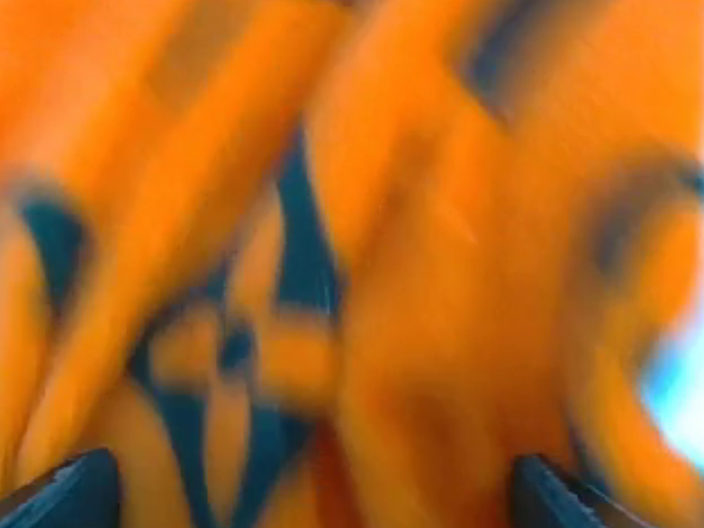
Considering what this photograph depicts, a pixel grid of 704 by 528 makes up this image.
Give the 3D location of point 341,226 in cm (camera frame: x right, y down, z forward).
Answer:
(-0.2, -0.6, 14.8)

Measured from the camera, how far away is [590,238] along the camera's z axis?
0.147 m

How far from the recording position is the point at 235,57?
165 mm

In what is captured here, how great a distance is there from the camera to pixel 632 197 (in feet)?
0.486

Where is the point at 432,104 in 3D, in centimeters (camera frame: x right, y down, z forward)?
(1.4, -2.7, 15.7)

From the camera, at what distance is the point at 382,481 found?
0.456 feet

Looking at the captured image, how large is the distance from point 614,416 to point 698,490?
17 millimetres

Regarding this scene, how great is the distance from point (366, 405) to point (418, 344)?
1.3 centimetres

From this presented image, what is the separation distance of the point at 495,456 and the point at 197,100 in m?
0.081

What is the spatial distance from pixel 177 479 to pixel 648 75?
0.105 m

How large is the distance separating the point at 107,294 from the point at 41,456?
2.9cm

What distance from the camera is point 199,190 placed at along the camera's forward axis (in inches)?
6.14

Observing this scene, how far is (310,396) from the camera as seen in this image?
0.141 meters

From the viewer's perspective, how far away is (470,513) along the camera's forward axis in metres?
0.139

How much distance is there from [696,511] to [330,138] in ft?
0.276

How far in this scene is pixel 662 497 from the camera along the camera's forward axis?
0.135 m

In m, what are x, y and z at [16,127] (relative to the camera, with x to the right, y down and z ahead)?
(-0.062, -0.025, 0.168)

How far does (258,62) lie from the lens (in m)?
0.165
